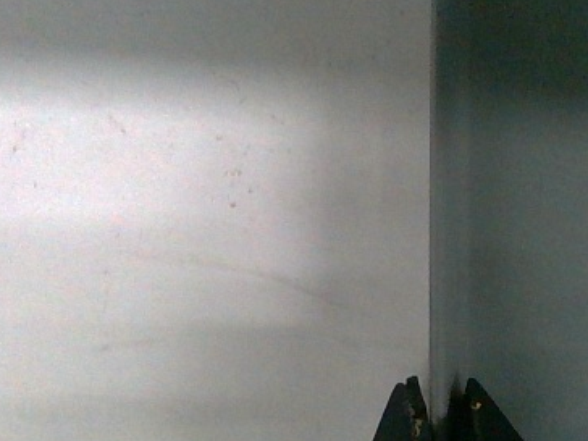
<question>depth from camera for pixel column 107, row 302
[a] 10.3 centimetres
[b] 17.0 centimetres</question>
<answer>a</answer>
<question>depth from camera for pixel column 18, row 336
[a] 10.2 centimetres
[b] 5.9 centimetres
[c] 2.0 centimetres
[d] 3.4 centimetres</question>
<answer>a</answer>
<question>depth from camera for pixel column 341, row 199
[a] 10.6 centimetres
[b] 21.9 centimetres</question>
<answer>a</answer>
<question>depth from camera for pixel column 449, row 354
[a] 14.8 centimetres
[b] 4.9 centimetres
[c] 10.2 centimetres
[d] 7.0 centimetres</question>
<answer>c</answer>
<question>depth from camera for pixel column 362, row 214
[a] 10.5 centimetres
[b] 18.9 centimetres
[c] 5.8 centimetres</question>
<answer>a</answer>
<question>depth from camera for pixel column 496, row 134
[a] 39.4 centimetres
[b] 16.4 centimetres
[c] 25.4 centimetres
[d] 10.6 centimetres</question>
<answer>d</answer>
